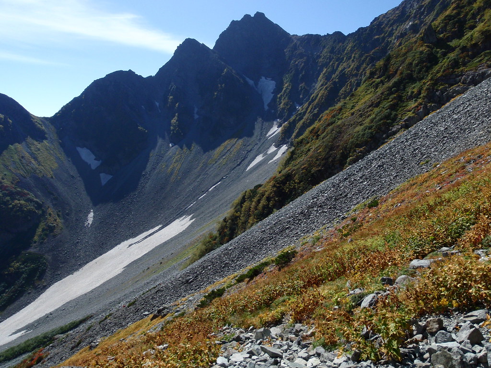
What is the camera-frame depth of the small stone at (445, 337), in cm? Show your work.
Edges: (435, 342), (454, 339)
Real size across the view: about 40.3 cm
Size in the image = sqrt((454 - 435)^2 + (342 - 339)^2) = 19 px
Focal length: about 300 px
Depth = focal length * real size / size in the image = 300 * 40.3 / 19 = 636.3 cm
